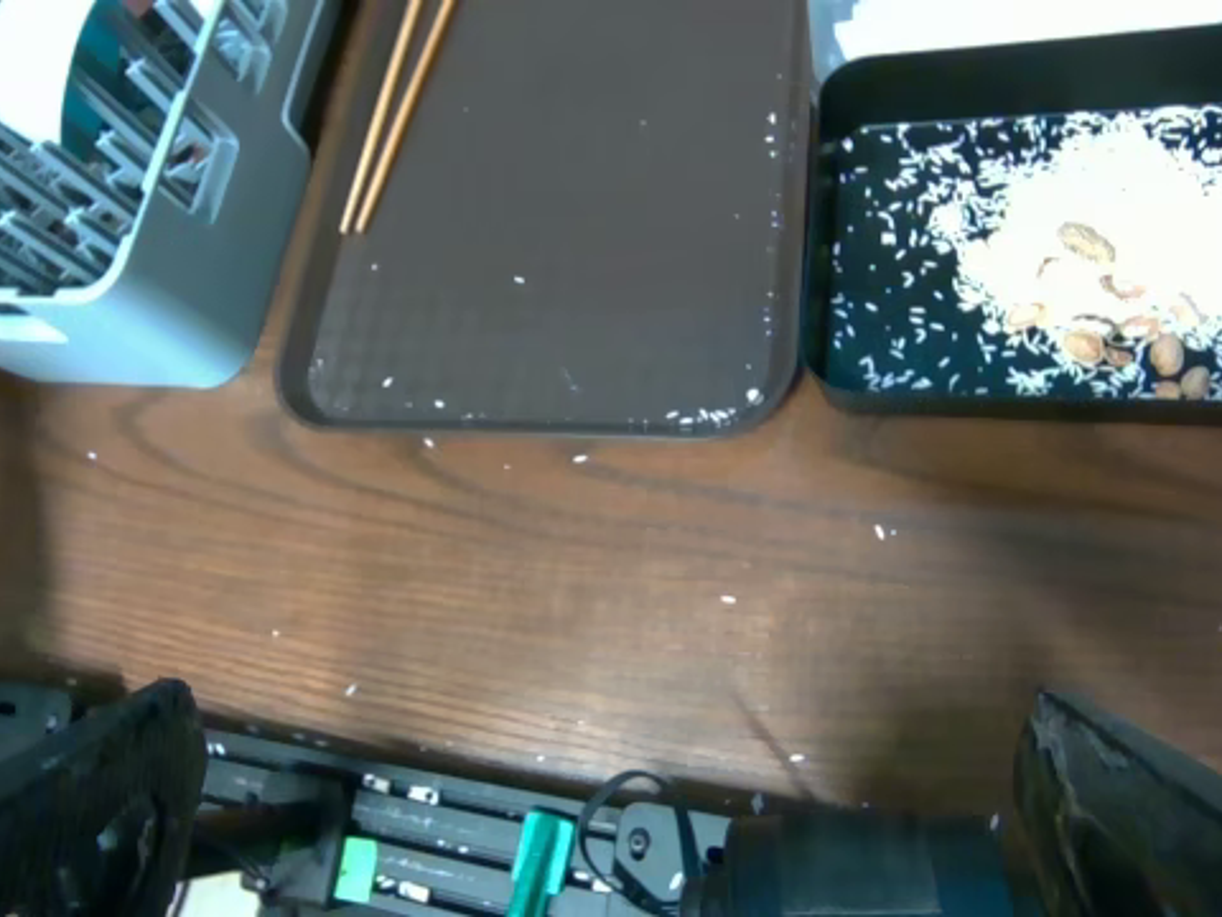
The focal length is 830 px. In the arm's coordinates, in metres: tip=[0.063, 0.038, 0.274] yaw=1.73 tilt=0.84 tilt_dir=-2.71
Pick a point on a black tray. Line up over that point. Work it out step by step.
Black tray: pixel (558, 296)
Where the gripper would land: (793, 771)
Error right in the image ≈ -0.107 m
Error up in the image ≈ 0.245 m
Image right, in the arm's axes = (cos(yaw), sin(yaw)) = (cos(1.73), sin(1.73)) = (-0.159, 0.987)
Image up, in the arm's axes = (-sin(yaw), cos(yaw)) = (-0.987, -0.159)
Move = error right * image right + error up * image up = -0.107 * (-0.159, 0.987) + 0.245 * (-0.987, -0.159) = (-0.225, -0.145) m
Target = tip + move = (0.063, 0.038) + (-0.225, -0.145) = (-0.162, -0.107) m
Length of the move = sqrt((-0.225)^2 + (-0.145)^2) = 0.268 m
Lined up already (within 0.02 m)? 0.268 >= 0.02, so no
